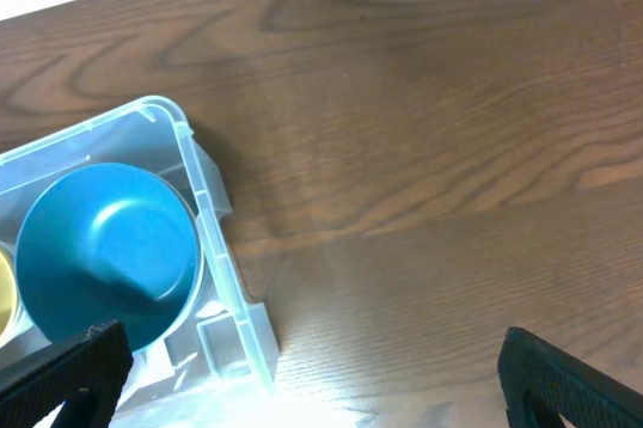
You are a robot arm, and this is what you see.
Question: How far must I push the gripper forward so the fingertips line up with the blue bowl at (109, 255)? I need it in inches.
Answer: I'd say 10.6 inches.

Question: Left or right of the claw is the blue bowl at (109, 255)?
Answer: Left, that's it.

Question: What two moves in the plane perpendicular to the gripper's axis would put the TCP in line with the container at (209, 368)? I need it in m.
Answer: It's 0.107 metres left and 0.250 metres down in the gripper's frame.

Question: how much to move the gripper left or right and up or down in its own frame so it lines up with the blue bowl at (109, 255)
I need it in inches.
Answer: It's 8.1 inches left and 5.2 inches down.

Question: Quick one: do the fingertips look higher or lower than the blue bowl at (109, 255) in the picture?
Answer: In the picture, the fingertips appear lower than the blue bowl at (109, 255).

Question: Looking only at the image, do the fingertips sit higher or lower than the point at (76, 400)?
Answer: In the image, the fingertips appear higher than the point at (76, 400).

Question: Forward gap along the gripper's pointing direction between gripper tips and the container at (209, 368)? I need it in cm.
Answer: The container at (209, 368): 23.4 centimetres.

